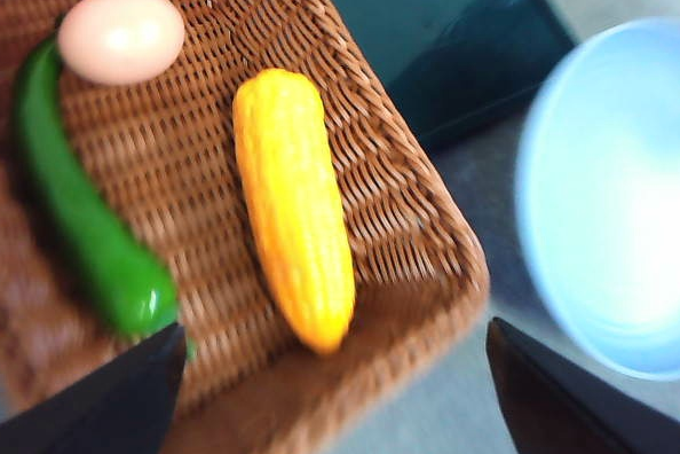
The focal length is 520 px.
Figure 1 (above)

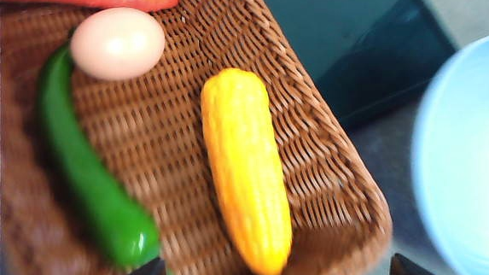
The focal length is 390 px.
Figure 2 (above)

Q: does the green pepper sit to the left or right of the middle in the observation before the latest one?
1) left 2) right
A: 1)
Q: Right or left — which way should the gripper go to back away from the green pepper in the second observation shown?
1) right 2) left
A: 1)
